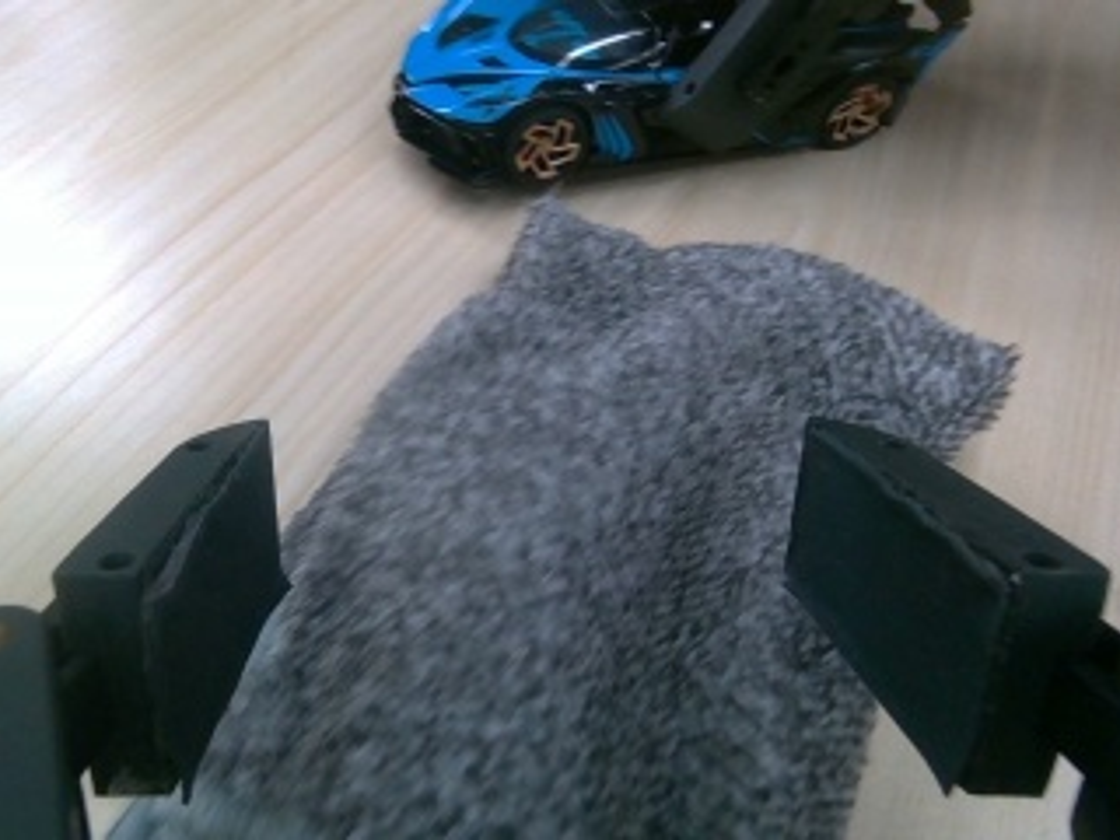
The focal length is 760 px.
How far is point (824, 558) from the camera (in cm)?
8.8
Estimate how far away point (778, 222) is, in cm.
20.1
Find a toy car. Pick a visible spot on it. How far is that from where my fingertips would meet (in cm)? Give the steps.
Where the fingertips would meet: pixel (523, 470), depth ≈ 11.4 cm
Toy car: pixel (547, 85), depth ≈ 19.3 cm
Ahead = object depth - fingertip depth = 19.3 - 11.4 = 7.9 cm
Right of the fingertips ≈ 1.3 cm
Down from the fingertips ≈ -9.3 cm
Straight-line distance = √(ahead² + right² + down²) = √(7.9² + 1.3² + (-9.3)²) = 12.3 cm
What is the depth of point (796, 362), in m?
0.14
